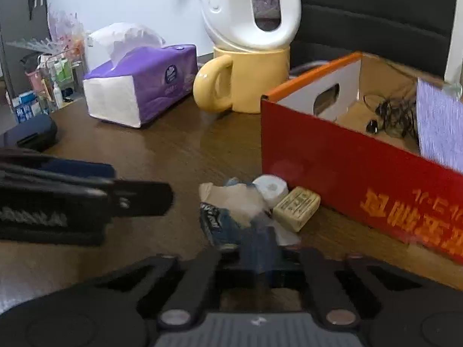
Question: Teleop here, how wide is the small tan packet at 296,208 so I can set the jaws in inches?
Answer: 0.9

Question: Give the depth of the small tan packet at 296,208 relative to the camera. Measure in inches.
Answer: 7.5

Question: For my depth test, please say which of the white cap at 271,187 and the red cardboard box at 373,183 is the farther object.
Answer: white cap

